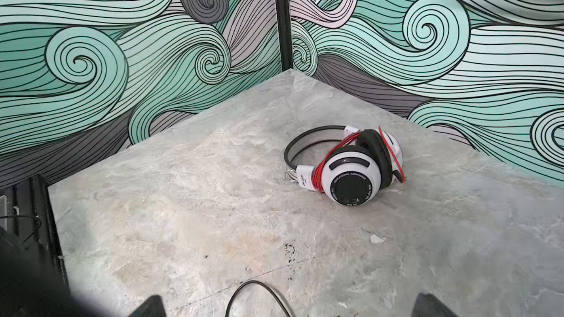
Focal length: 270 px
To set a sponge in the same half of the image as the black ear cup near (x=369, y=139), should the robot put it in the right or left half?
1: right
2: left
1
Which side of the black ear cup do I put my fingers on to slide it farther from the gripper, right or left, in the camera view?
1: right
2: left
2
